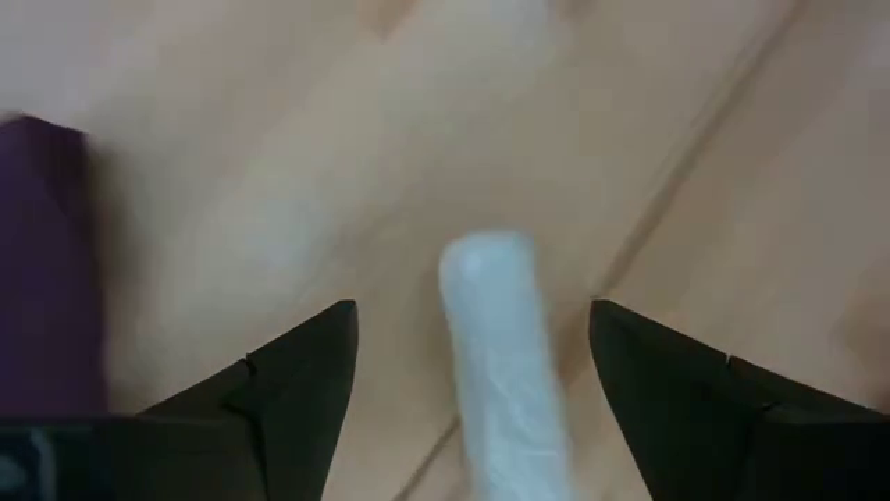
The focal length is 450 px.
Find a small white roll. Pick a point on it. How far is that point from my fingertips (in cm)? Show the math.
Where the fingertips would meet: pixel (486, 326), depth ≈ 10.9 cm
Small white roll: pixel (508, 384), depth ≈ 13.1 cm
Forward = object depth − fingertip depth = 13.1 − 10.9 = 2.2 cm
Right of the fingertips ≈ 0.9 cm
Down from the fingertips ≈ 2.1 cm
Straight-line distance = √(forward² + right² + down²) = √(2.2² + 0.9² + 2.1²) = 3.2 cm
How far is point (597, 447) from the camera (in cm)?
14.4
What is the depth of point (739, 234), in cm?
15.7
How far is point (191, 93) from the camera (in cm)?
12.6
